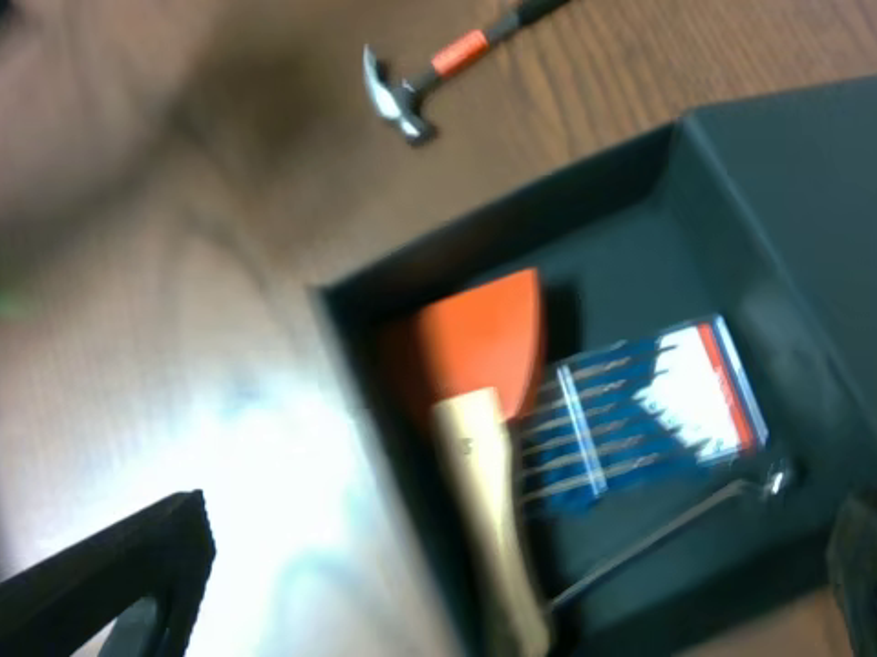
From the wrist camera view, how far is the scraper at pixel x=485, y=338 from the fingertips?
a. 12 cm
b. 20 cm
b.
How far are you from the blue pack at pixel x=658, y=420? Measure from the fingertips.
a. 22 cm
b. 10 cm
a.
